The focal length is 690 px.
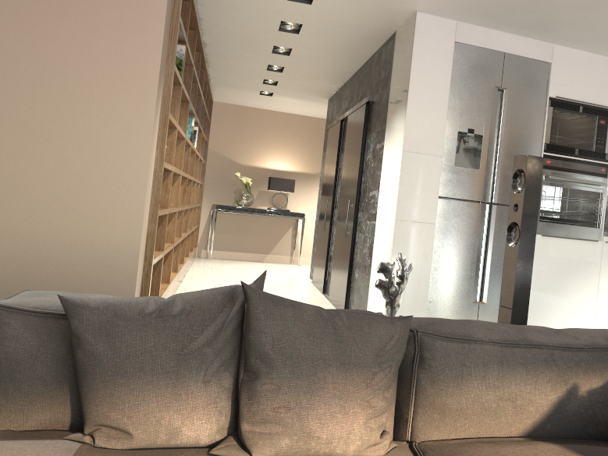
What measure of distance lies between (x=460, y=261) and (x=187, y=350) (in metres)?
3.78

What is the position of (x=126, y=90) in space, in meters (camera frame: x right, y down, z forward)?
(-0.99, -0.78, 4.08)

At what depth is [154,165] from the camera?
14.4 ft

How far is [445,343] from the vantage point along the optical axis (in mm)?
1901

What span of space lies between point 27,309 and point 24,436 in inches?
11.9

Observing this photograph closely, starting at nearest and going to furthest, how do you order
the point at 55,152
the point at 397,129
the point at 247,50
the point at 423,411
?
1. the point at 423,411
2. the point at 55,152
3. the point at 397,129
4. the point at 247,50

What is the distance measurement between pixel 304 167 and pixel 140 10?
7.66 m

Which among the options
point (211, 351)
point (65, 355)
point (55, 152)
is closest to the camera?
point (211, 351)

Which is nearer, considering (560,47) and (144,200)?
(144,200)

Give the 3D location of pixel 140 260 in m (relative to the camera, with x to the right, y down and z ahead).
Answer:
(-0.93, 0.19, 4.18)

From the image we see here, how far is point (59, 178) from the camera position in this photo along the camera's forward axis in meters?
4.06

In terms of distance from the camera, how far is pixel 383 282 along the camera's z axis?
2551 mm

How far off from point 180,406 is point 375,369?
0.45m

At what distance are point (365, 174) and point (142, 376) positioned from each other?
4.82 metres

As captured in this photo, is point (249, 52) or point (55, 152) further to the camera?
point (249, 52)

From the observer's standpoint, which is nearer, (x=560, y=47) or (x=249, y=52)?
(x=560, y=47)

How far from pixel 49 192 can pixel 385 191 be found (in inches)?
95.3

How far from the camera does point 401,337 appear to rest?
178 cm

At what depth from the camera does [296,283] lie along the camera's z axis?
8855mm

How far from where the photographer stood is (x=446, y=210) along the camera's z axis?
5087 millimetres

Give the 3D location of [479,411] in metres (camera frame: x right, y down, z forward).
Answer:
(0.48, 0.51, 1.85)

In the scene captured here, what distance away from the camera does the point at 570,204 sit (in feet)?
17.6

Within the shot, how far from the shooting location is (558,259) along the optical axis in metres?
5.36
